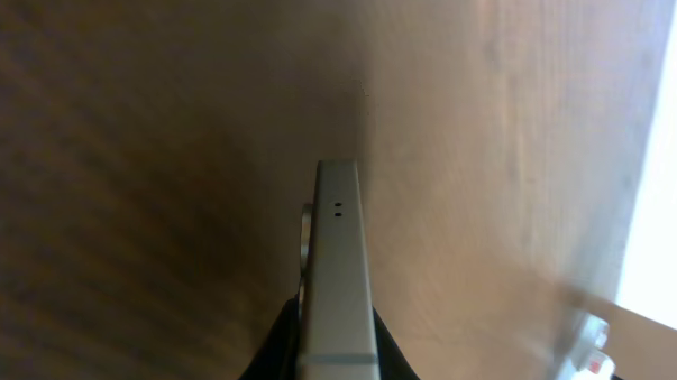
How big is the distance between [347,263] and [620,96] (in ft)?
1.286

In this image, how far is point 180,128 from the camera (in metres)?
0.080

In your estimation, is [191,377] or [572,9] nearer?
[191,377]

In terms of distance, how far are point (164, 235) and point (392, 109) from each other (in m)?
0.082

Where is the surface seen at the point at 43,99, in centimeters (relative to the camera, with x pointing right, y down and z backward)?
(-5.1, -1.6, -6.3)

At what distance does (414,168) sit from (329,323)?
95 millimetres

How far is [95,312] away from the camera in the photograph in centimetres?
8.0

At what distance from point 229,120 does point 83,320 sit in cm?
5.4

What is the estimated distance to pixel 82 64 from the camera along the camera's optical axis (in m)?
0.065

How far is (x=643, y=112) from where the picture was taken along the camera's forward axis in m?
0.446

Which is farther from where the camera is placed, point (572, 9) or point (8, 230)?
point (572, 9)

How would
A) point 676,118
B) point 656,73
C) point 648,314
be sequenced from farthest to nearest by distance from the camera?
point 648,314, point 676,118, point 656,73

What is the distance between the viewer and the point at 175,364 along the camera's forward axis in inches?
3.83

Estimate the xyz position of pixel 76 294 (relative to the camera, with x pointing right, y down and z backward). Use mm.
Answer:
(-55, 22, -76)

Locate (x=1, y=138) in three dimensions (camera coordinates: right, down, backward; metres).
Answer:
(-0.057, -0.009, -0.061)

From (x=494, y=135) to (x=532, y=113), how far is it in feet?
0.150

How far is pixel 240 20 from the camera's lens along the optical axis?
82 mm

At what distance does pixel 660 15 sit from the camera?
1.163 feet

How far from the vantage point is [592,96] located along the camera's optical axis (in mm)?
280

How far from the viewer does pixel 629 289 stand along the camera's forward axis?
876 mm

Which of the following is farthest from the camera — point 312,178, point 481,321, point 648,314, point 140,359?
point 648,314

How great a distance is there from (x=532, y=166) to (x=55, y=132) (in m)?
0.245

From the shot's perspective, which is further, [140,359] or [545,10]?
[545,10]
